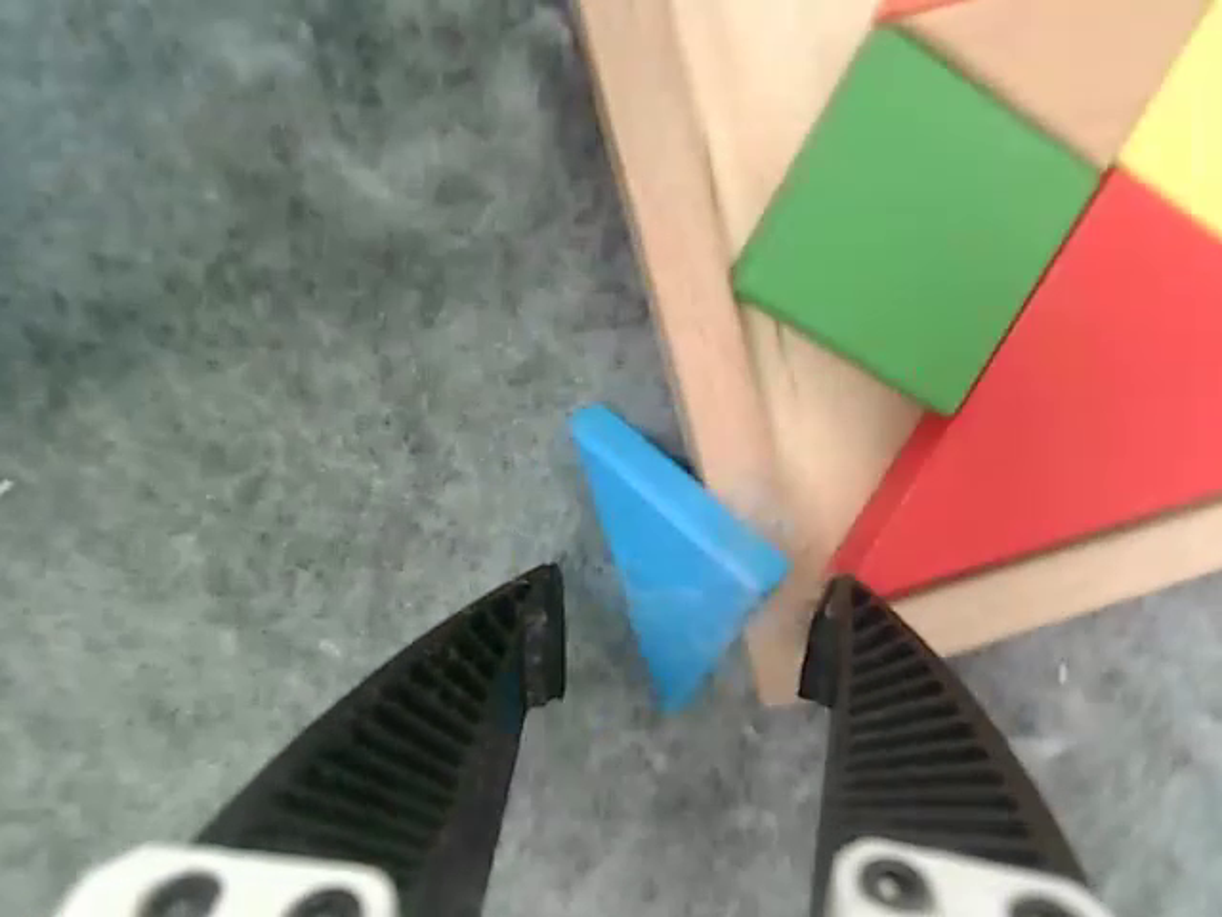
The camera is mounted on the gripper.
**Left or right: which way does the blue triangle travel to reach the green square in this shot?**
Right.

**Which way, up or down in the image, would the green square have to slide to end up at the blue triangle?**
Down.

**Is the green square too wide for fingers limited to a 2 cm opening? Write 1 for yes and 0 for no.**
1

